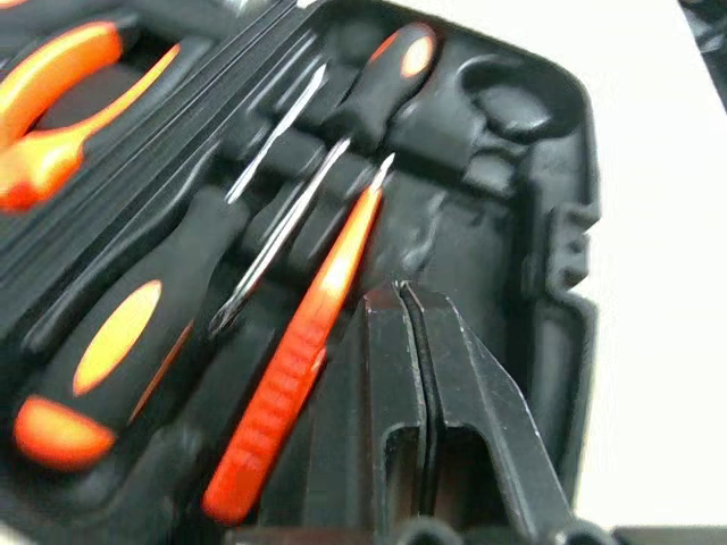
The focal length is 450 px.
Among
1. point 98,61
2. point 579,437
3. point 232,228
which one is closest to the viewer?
point 579,437

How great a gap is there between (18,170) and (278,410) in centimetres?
9.8

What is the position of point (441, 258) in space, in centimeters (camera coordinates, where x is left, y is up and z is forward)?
(-2.8, 0.6, 15.8)

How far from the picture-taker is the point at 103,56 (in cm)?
16.5

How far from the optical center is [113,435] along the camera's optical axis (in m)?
0.098

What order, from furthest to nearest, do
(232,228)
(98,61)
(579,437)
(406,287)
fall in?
1. (98,61)
2. (232,228)
3. (579,437)
4. (406,287)

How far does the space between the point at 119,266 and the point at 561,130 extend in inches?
7.15

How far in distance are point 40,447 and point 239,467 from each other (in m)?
0.041

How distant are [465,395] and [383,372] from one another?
0.012 meters

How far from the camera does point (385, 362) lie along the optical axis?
0.210 ft

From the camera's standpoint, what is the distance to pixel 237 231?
0.136m

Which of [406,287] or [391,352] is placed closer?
[391,352]

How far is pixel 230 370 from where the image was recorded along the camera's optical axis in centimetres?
11.3

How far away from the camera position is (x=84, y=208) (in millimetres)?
119

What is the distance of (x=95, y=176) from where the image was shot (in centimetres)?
12.5

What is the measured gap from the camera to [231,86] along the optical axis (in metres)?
0.159

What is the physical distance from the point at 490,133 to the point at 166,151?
125 mm

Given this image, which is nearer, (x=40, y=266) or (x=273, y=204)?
(x=40, y=266)

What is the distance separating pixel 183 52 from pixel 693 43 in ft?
1.135

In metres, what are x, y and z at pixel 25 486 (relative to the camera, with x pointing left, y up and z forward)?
(0.069, -0.044, 0.092)

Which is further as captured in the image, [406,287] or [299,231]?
[299,231]

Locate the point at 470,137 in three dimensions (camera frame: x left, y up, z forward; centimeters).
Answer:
(-4.3, 5.4, 17.6)

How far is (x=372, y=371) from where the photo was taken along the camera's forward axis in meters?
0.063
